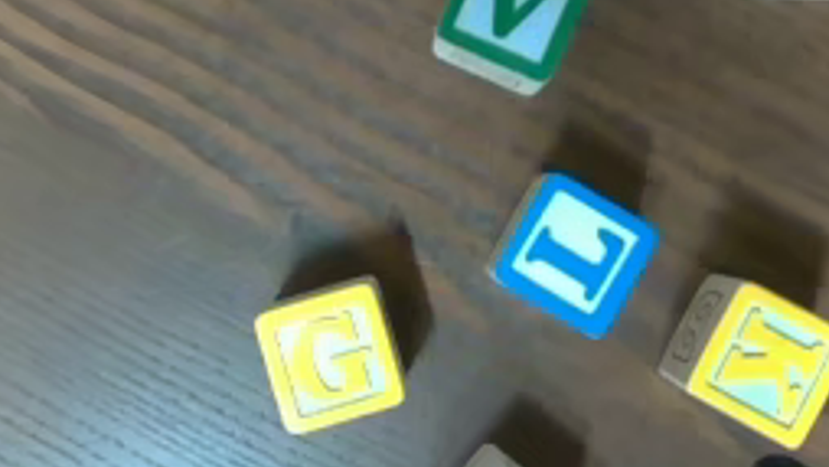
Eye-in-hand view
Operator: i need the depth for the yellow block at column 328, row 351
A. 25.5 cm
B. 17.7 cm
C. 12.3 cm
D. 36.8 cm
Robot: A. 25.5 cm
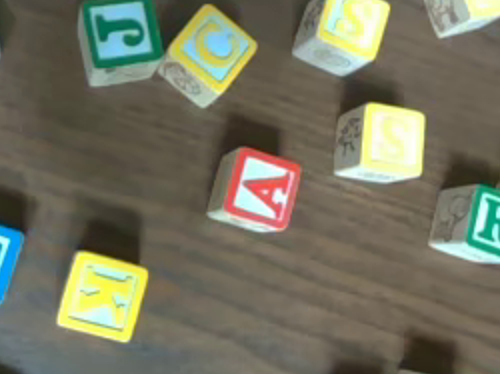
Operator: i need the depth for the yellow block at column 107, row 283
A. 25.8 cm
B. 9.2 cm
C. 15.4 cm
Robot: A. 25.8 cm
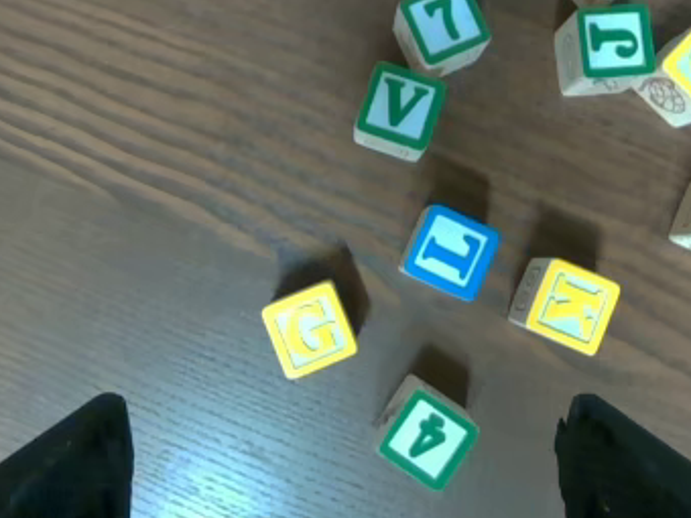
Operator: i need the depth for the yellow block at column 309, row 332
A. 25.9 cm
B. 17.0 cm
Robot: A. 25.9 cm
